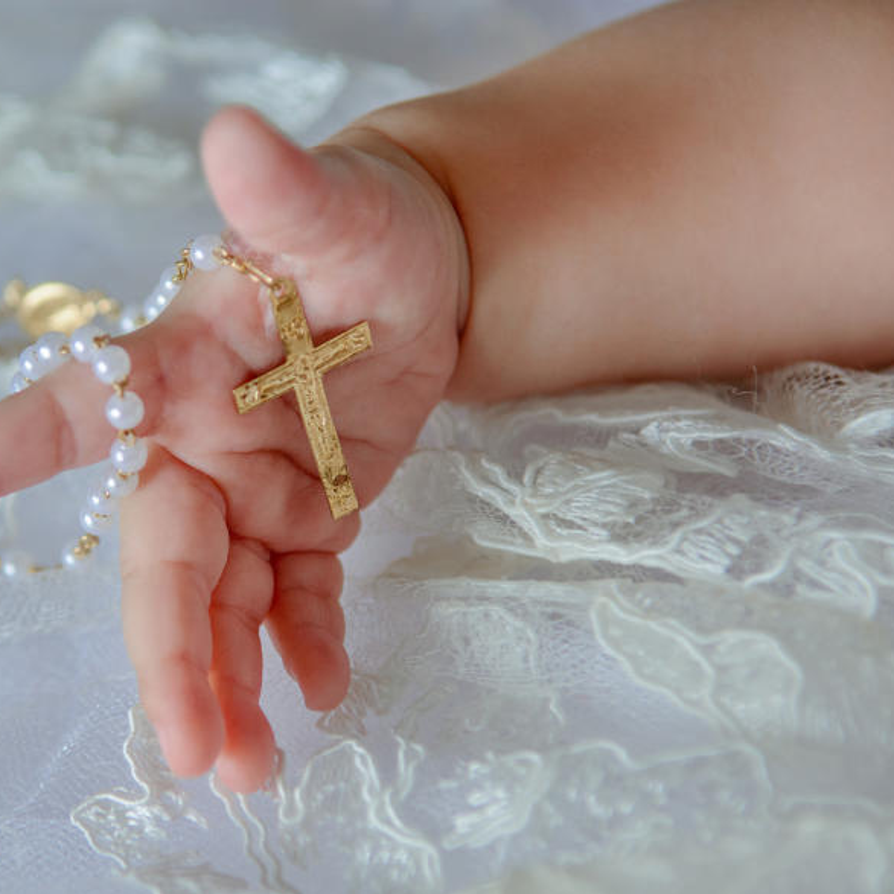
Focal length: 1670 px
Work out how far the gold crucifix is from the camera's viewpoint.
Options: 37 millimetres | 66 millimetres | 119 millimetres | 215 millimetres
215 millimetres

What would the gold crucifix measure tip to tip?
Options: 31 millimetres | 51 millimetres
31 millimetres

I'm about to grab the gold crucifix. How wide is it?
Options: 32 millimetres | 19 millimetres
19 millimetres

